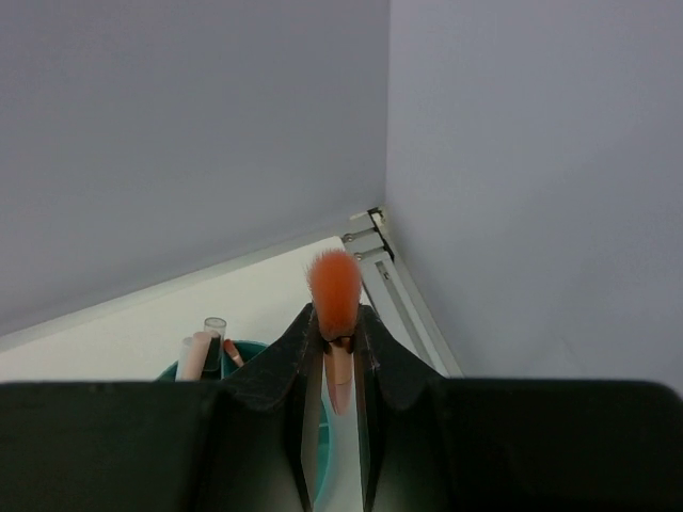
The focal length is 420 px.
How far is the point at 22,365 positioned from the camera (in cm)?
42.7

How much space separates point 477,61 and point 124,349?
41.1 cm

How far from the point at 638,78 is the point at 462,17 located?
0.125m

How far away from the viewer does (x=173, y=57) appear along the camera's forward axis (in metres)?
0.308

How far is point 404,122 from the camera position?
383 mm

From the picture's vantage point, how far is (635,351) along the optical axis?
7.97 inches

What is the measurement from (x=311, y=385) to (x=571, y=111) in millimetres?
181

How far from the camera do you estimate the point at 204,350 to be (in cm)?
29.1

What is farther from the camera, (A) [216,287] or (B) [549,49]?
(A) [216,287]

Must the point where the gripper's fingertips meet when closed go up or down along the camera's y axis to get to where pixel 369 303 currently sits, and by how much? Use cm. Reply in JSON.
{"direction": "down", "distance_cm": 3.0}

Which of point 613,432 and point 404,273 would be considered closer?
point 613,432

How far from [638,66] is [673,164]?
3.9cm

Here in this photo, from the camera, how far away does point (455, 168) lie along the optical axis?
319 millimetres

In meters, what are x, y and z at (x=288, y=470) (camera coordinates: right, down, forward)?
(-0.007, 0.032, 0.063)

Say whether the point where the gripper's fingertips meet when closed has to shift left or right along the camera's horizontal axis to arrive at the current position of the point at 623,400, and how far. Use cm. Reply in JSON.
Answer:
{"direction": "right", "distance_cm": 2.2}

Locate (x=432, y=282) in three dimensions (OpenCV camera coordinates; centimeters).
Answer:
(9.9, 2.9, 43.8)

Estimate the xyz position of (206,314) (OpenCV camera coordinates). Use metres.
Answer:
(-0.138, 0.063, 0.443)

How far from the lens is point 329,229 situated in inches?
20.01

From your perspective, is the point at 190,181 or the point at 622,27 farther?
the point at 190,181

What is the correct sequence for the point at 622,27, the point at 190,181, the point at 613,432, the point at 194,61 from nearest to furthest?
the point at 613,432
the point at 622,27
the point at 194,61
the point at 190,181

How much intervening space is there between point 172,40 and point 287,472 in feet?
1.054

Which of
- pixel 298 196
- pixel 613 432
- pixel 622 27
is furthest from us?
pixel 298 196

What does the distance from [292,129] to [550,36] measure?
0.803 feet

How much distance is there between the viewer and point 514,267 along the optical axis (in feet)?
0.926

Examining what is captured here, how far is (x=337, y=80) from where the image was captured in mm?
371

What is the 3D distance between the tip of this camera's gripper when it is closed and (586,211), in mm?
141

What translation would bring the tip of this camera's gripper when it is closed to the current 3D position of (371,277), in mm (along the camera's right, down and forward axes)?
(38, 5, 322)
